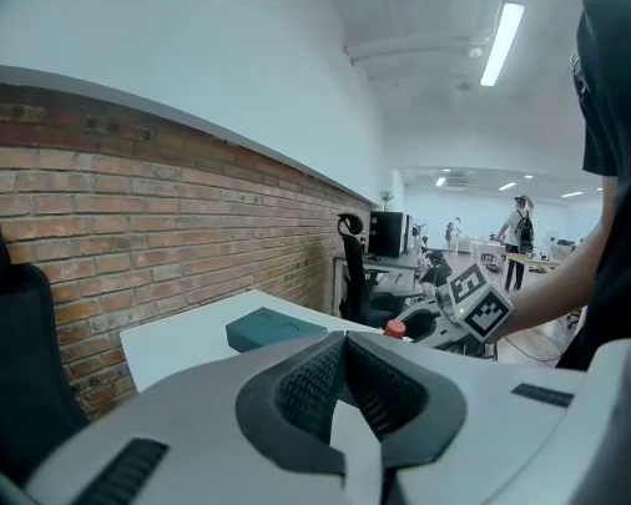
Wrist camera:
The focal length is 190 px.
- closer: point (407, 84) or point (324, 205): point (324, 205)
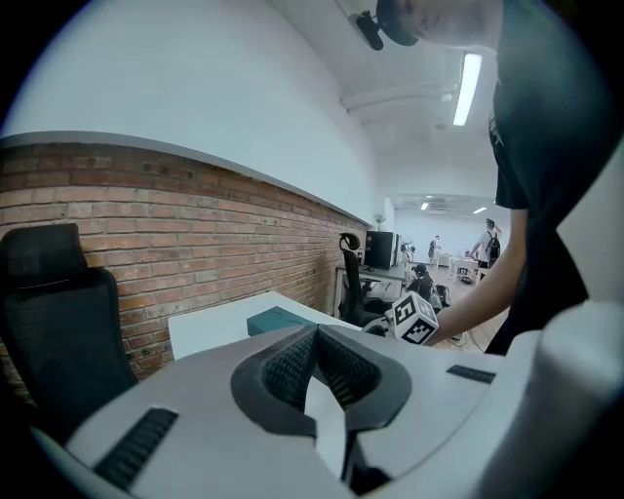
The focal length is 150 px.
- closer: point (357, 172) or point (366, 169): point (357, 172)
